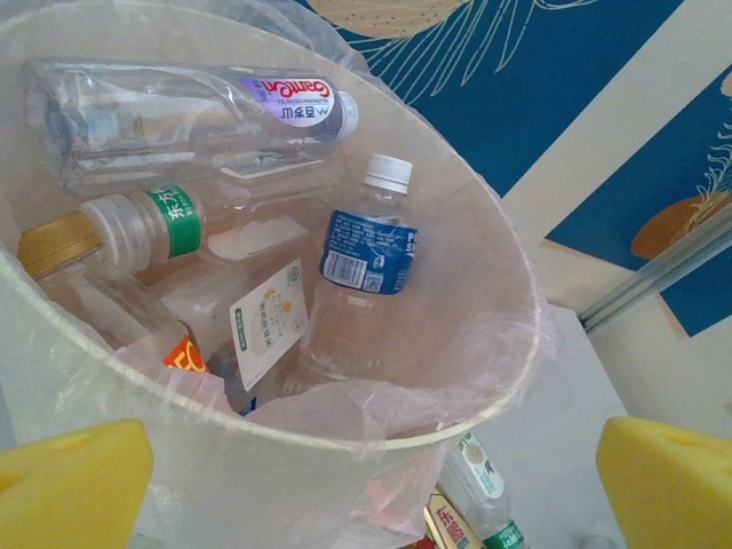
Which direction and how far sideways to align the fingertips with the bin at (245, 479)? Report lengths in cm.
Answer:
3.7 cm to the left.
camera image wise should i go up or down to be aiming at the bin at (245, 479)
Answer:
Down.
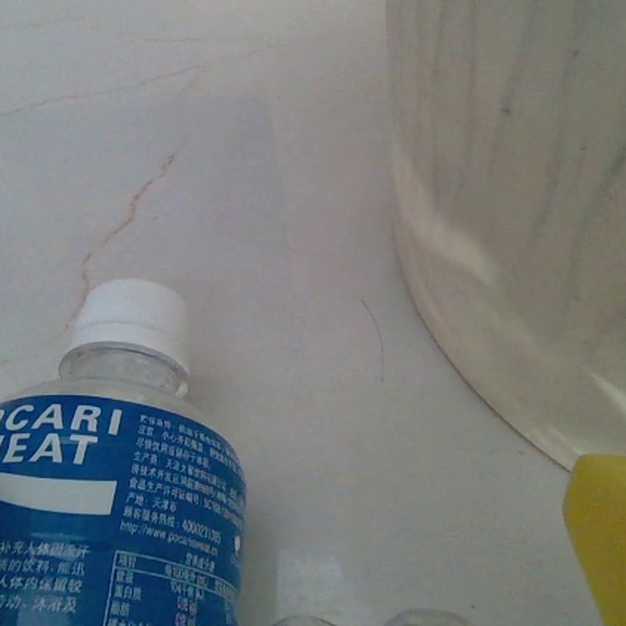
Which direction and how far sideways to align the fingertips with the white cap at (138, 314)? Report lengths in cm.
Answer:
3.3 cm to the left.
